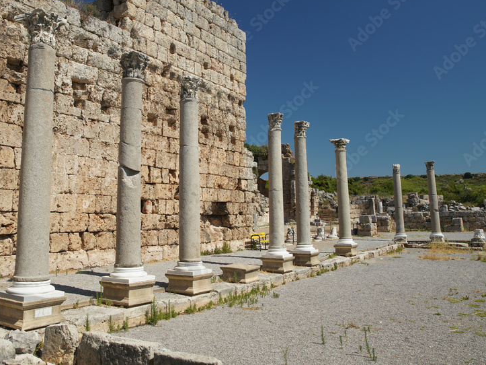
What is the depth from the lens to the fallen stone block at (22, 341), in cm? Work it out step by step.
Opposite edges: (4, 338), (41, 338)
True size across the view ≈ 37.7 cm
Size in the image = 41 - 4 = 37 px
Focal length ≈ 440 px
Depth = focal length * true size / size in the image = 440 * 37.7 / 37 = 448.3 cm
